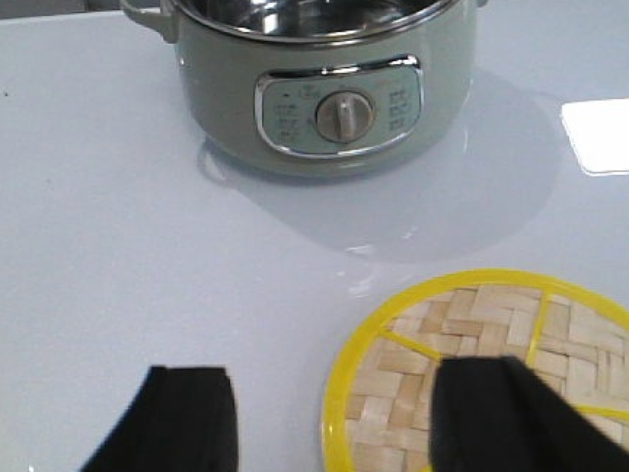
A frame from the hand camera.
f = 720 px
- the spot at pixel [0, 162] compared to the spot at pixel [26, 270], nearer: The spot at pixel [26, 270].
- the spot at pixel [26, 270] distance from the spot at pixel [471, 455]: 0.507m.
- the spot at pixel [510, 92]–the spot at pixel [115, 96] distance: 0.363m.
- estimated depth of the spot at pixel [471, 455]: 0.086m.
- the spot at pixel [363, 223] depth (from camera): 0.548m.
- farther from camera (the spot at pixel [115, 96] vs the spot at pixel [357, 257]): The spot at pixel [115, 96].
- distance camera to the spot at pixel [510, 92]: 0.641m.
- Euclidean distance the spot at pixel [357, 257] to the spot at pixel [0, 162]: 0.324m.
